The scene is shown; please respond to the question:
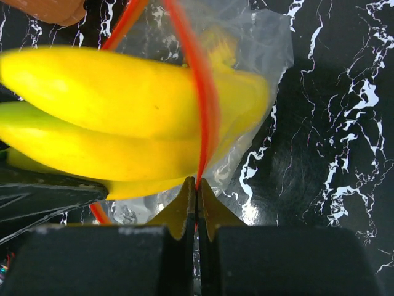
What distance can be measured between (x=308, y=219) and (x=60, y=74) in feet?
1.23

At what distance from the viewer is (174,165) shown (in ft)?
0.41

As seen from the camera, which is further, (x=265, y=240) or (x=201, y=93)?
(x=201, y=93)

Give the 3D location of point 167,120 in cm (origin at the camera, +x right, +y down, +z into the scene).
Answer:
(-1.4, -1.3, 10.5)

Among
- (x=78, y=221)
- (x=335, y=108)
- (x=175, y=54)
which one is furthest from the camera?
(x=78, y=221)

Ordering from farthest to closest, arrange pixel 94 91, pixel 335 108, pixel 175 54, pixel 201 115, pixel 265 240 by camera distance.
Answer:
pixel 175 54, pixel 335 108, pixel 201 115, pixel 94 91, pixel 265 240

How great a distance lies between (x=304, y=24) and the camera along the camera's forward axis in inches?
14.10

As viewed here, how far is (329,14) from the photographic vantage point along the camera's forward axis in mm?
350

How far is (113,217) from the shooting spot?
1.449ft

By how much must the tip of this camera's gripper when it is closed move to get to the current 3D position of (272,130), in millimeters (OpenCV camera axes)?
(115, -51, 223)

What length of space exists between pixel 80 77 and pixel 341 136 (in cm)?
36.3

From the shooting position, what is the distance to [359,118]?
343 millimetres

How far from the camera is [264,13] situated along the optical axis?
1.215 feet

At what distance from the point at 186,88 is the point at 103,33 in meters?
0.42

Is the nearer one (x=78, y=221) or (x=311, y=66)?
(x=311, y=66)

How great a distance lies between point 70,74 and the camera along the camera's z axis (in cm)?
8.5

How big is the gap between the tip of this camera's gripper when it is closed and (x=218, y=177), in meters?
0.25

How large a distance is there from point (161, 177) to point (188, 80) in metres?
0.05

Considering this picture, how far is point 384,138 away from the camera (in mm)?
336

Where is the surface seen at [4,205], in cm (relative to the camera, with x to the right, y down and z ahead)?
(-10.0, 2.8, 12.3)

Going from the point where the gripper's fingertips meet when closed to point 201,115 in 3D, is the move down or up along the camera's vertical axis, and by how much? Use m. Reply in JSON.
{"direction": "up", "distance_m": 0.036}

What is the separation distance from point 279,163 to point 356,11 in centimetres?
24.2

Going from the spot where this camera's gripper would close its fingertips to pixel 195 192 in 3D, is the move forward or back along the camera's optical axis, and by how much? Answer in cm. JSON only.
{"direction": "back", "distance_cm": 3.2}

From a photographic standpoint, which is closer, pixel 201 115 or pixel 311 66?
pixel 201 115

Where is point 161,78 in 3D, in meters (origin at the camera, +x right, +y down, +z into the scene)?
(-0.016, -0.030, 0.099)

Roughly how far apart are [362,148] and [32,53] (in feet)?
1.29

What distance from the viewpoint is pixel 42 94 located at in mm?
86
